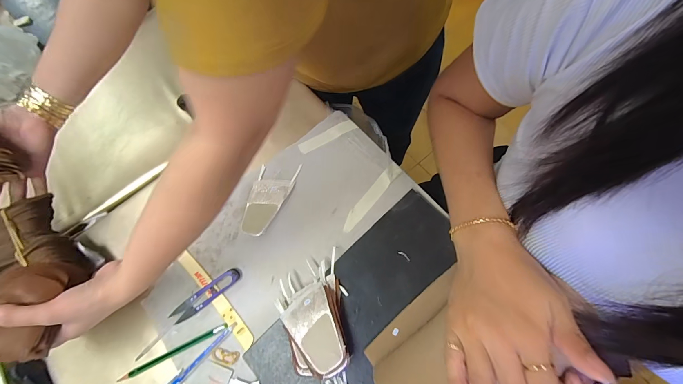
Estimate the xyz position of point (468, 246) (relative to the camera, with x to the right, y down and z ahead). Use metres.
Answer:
(0.114, 0.049, 0.278)

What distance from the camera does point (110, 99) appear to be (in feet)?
1.81

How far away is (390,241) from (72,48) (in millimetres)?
486

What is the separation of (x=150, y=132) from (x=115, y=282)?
305mm

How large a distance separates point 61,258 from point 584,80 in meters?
0.56

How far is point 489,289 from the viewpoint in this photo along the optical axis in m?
0.25

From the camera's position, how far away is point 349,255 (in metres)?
0.41

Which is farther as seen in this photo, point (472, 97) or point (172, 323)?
point (172, 323)

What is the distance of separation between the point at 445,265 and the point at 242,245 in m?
0.28

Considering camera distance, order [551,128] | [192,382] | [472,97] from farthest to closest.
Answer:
1. [192,382]
2. [472,97]
3. [551,128]

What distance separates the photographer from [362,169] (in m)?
0.47

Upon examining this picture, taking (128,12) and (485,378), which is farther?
(128,12)

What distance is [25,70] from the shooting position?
538mm

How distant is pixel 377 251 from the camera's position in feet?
1.33

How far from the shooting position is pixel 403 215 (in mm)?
414

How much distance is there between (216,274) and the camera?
0.43 metres

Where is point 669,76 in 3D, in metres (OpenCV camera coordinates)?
(0.166, -0.058, 0.156)

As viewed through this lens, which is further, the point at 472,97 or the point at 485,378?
the point at 472,97

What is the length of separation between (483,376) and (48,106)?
0.59 m

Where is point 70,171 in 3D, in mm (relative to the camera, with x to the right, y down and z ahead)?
(-442, -33, 504)

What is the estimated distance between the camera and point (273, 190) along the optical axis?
0.46 m

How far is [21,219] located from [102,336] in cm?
18.2

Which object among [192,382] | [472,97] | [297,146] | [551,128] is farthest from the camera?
[297,146]
